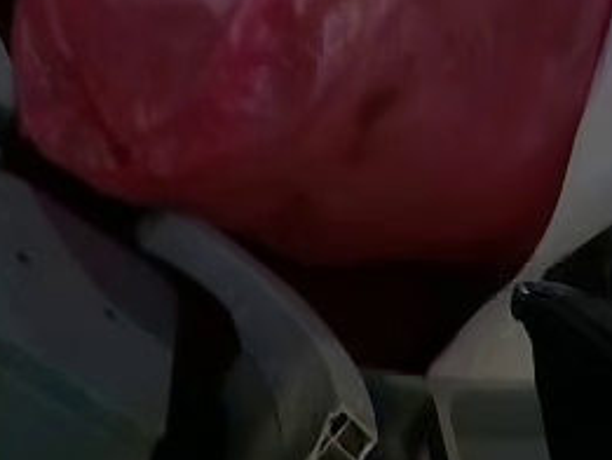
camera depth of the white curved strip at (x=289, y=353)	169 millimetres.
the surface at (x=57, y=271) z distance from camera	164 millimetres.
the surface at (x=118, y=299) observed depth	170 millimetres.
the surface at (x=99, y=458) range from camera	146 millimetres.
